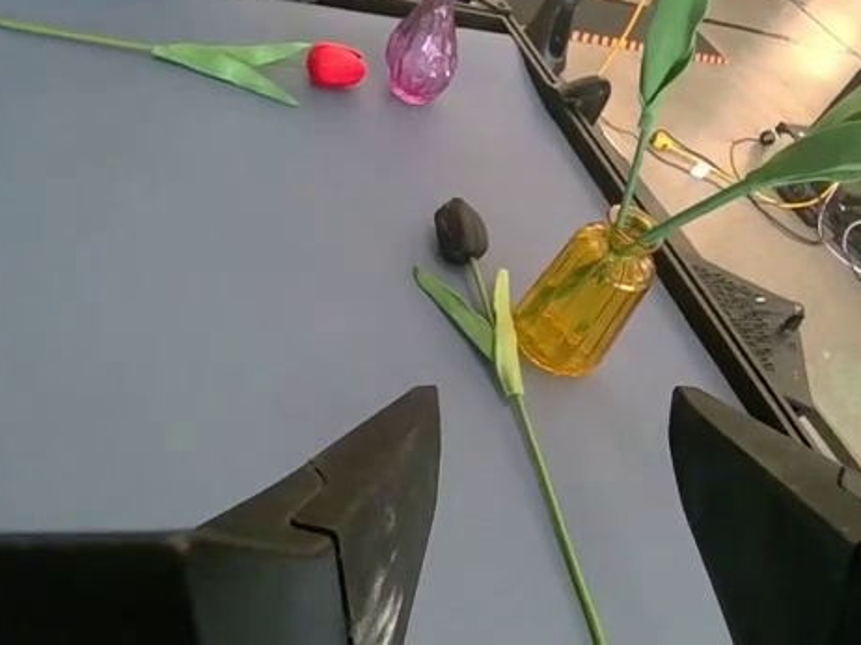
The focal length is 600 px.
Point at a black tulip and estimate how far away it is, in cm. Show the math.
Location: (463, 241)
Endpoints: (455, 198), (466, 262)
Apparent size = √((466 − 455)² + (262 − 198)²) = 65 px
True size ≈ 4.6 cm
Depth = focal length × true size / apparent size = 600 × 4.6 / 65 = 42.5 cm
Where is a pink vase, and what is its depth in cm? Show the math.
Location: (422, 45)
Endpoints: (392, 33), (455, 41)
Apparent size = √((455 − 392)² + (41 − 33)²) = 64 px
True size ≈ 5.2 cm
Depth = focal length × true size / apparent size = 600 × 5.2 / 64 = 48.8 cm
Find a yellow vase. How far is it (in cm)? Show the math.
Location: (574, 310)
Endpoints: (535, 362), (649, 219)
Apparent size = √((649 − 535)² + (362 − 219)²) = 183 px
True size ≈ 11.8 cm
Depth = focal length × true size / apparent size = 600 × 11.8 / 183 = 38.7 cm
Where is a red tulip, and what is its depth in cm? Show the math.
Location: (334, 58)
Endpoints: (306, 66), (366, 66)
Apparent size = 366 − 306 = 60 px
True size ≈ 4.7 cm
Depth = focal length × true size / apparent size = 600 × 4.7 / 60 = 47.0 cm
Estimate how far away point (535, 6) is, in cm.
290.5
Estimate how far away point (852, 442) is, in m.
1.860
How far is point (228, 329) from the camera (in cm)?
33.0
